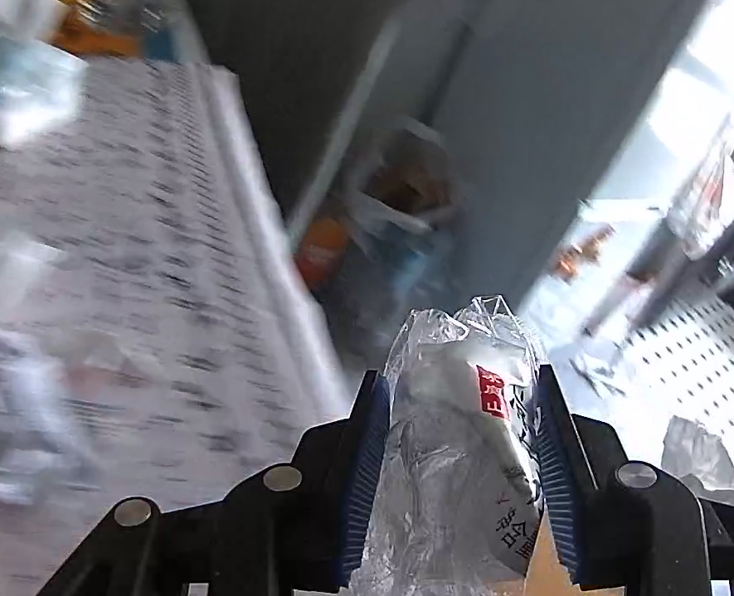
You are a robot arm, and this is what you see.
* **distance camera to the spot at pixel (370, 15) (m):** 0.686
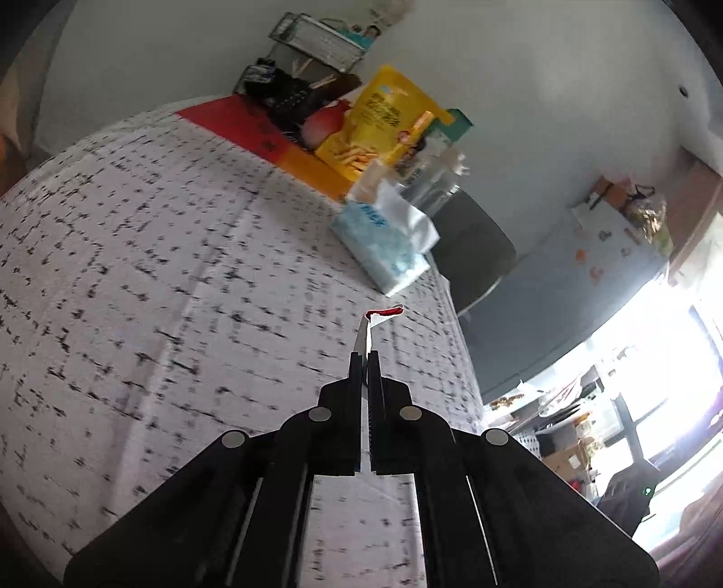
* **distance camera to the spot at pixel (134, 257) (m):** 0.173
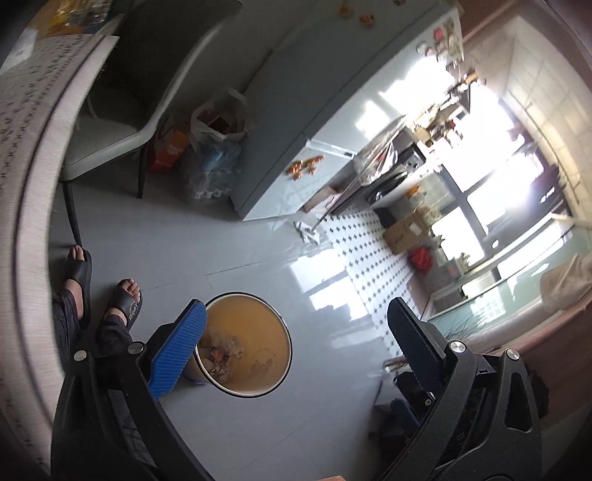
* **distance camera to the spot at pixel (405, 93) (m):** 0.790
